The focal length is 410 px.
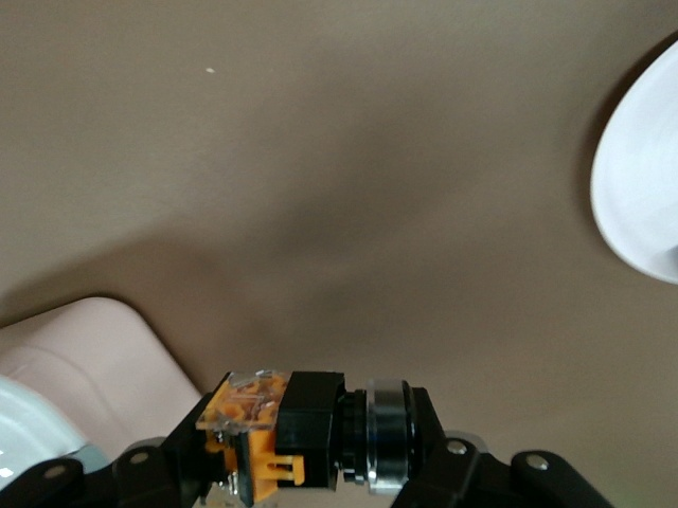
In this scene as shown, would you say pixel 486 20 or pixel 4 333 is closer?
pixel 486 20

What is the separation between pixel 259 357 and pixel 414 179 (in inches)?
9.44

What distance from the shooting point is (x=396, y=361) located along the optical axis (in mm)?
392

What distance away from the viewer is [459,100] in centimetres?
27.5

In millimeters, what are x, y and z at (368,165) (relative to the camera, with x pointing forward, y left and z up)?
(306, -20, 67)

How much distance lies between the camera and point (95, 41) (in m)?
0.294

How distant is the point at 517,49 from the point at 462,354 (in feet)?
0.823

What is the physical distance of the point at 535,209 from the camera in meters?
0.302

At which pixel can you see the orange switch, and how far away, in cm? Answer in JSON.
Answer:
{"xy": [279, 434], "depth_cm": 11.7}

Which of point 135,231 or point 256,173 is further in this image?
point 135,231

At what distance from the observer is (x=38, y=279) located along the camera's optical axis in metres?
0.415

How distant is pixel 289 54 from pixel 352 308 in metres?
0.211

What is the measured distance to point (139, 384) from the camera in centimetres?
37.0

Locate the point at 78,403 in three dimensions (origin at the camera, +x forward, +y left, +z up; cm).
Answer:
(30.5, 19.7, -11.1)

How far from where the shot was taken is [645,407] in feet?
1.222

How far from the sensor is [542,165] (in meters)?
0.287

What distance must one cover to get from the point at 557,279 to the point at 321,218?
19.5cm
